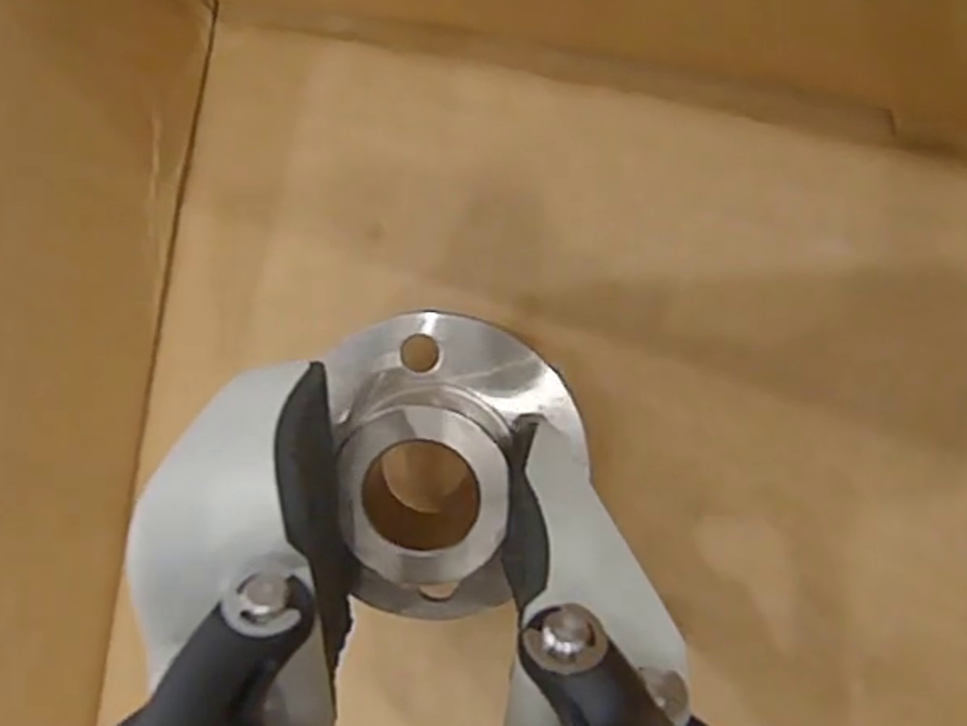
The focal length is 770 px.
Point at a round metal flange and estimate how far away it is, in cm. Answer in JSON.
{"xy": [444, 380], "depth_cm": 12.8}
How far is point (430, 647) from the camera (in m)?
0.158
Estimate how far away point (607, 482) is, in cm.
13.6
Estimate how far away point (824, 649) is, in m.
0.123
